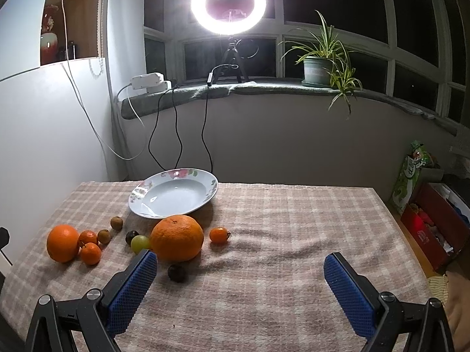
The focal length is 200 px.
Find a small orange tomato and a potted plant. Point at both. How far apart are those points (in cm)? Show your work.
Small orange tomato: at (219, 235), depth ≈ 28.5 cm
Potted plant: at (320, 69), depth ≈ 51.7 cm
Gap across the image ≈ 54.5 cm
Depth gap = 51.7 - 28.5 = 23.2 cm
Total distance = sqrt(gap across the image^2 + depth gap^2) = sqrt(54.5^2 + 23.2^2) = 59.2 cm
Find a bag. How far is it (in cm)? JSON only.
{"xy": [405, 179], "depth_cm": 60.3}
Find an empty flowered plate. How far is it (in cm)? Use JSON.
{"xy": [173, 197], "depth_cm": 38.7}
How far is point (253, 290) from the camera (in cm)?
22.1
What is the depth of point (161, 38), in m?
0.84
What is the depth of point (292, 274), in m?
0.24
